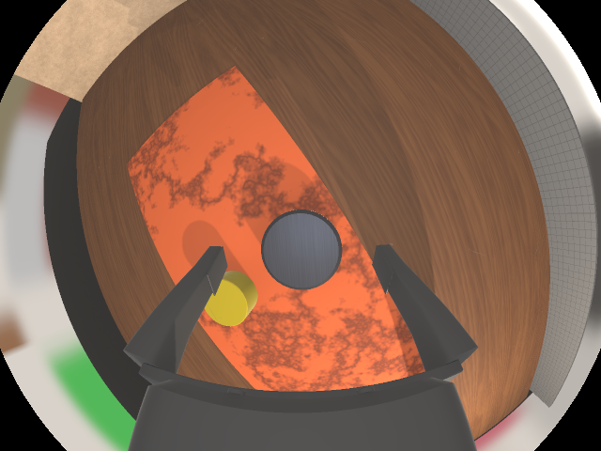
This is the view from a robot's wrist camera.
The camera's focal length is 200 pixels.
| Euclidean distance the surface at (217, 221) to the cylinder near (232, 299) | 10 cm |
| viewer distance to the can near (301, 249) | 20 cm |
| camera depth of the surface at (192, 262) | 25 cm |
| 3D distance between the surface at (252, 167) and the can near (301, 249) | 12 cm |
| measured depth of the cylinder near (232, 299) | 21 cm |
